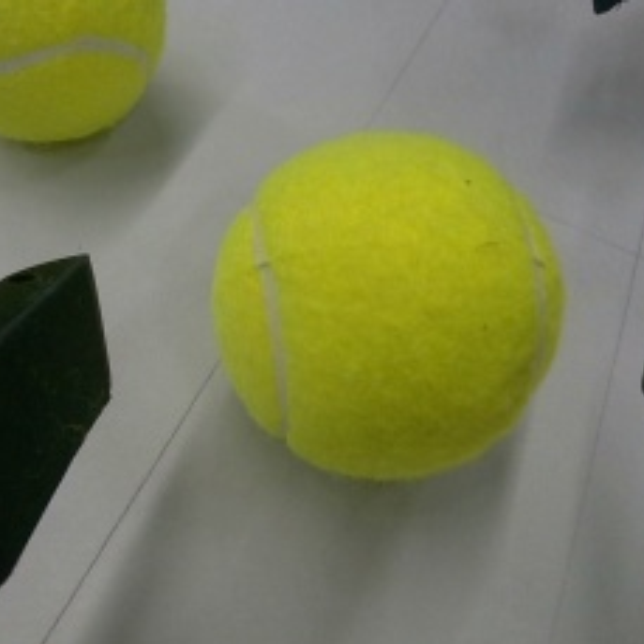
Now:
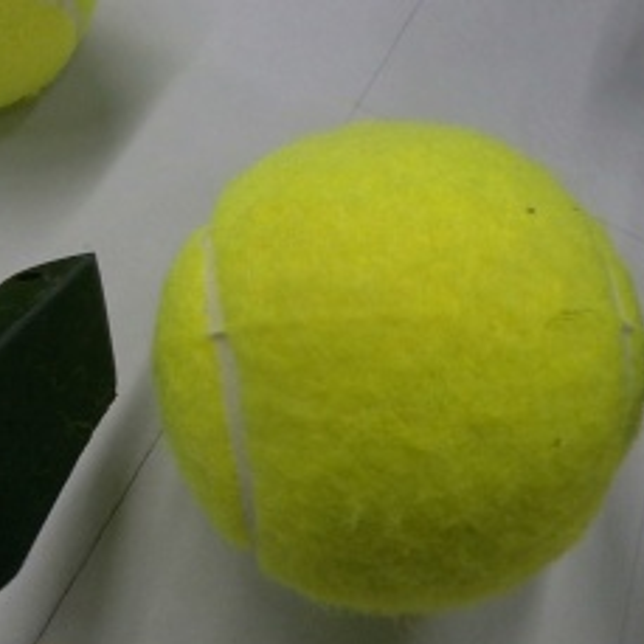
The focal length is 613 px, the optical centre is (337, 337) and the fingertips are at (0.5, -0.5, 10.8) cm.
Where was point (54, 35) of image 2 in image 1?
[133, 80]
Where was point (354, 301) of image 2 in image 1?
[350, 235]
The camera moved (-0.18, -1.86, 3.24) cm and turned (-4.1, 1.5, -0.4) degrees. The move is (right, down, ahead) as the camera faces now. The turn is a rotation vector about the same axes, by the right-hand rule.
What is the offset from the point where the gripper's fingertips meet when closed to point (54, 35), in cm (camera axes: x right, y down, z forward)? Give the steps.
Same point in image 1: (133, 80)
Lens distortion: small
With the camera's turn undone = (133, 80) rotated by (4.1, -1.5, 0.4) degrees = (110, 22)
Shift in x = 110 − 54 = 56 px
Pixels from centre = 110 − 337 = -227 px
Depth = (focal length × move right − pixels from centre × move ahead) ÷ shift = (613 × (-0.18) − (-227) × 3.24) ÷ 56 = (-110.34 − (-735.48)) ÷ 56 = 625.14 ÷ 56 = 11.2 cm
Right of the camera = (x − centre x) × depth ÷ focal length = (54 − 337) × 11.2 ÷ 613 = -5.2 cm
Down from the camera = (y − centre y) × depth ÷ focal length = (35 − 337) × 11.2 ÷ 613 = -5.5 cm
From the fingertips = (right, down, depth) − fingertips = (-5.2, -5.5, 11.2) − (0.5, -0.5, 10.8) = (-5.7, -5.0, 0.4) cm
Between the fingers? no
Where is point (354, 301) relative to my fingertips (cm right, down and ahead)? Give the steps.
Same point in image 1: (350, 235)
Lens distortion: small
With the camera's turn undone = (350, 235) rotated by (4.1, -1.5, 0.4) degrees = (335, 189)
Shift in y = 189 − 301 = -112 px
Pixels from centre = 189 − 337 = -148 px
Depth = (focal length × move down − pixels from centre × move ahead) ÷ shift = (613 × (-1.86) − (-148) × 3.24) ÷ (-112) = (-1140.18 − (-479.52)) ÷ (-112) = -660.66 ÷ (-112) = 5.9 cm
Right of the camera = (x − centre x) × depth ÷ focal length = (354 − 337) × 5.9 ÷ 613 = 0.2 cm
Down from the camera = (y − centre y) × depth ÷ focal length = (301 − 337) × 5.9 ÷ 613 = -0.3 cm
From the fingertips = (right, down, depth) − fingertips = (0.2, -0.3, 5.9) − (0.5, -0.5, 10.8) = (-0.3, 0.2, -4.9) cm
Between the fingers? maybe
